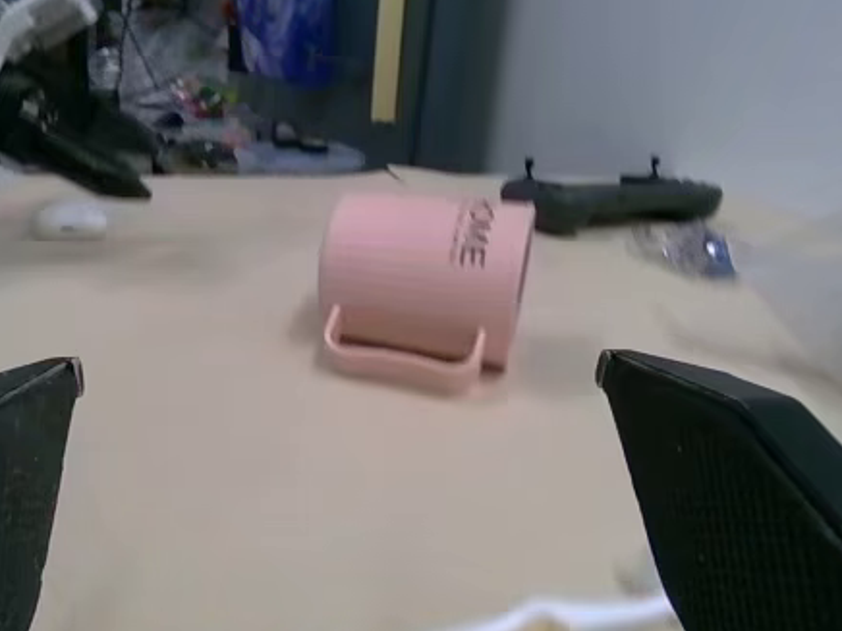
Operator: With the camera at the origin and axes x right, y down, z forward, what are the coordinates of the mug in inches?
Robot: [2.0, -0.9, 13.3]
